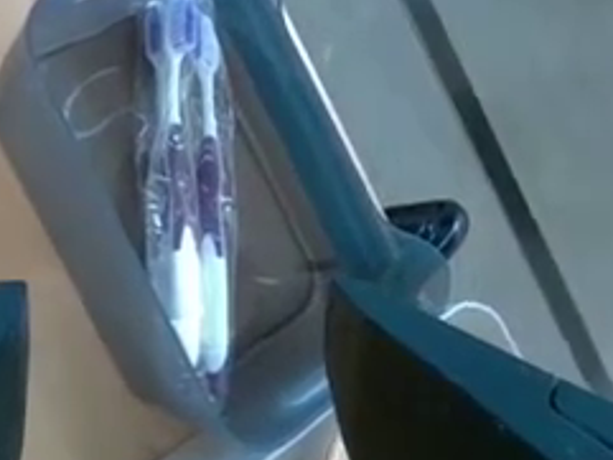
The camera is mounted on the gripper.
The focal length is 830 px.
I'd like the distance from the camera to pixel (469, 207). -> approximately 1.779 m
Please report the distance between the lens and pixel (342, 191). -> approximately 0.430 m
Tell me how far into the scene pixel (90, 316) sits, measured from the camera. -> approximately 0.366 m
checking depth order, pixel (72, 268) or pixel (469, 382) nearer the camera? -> pixel (469, 382)
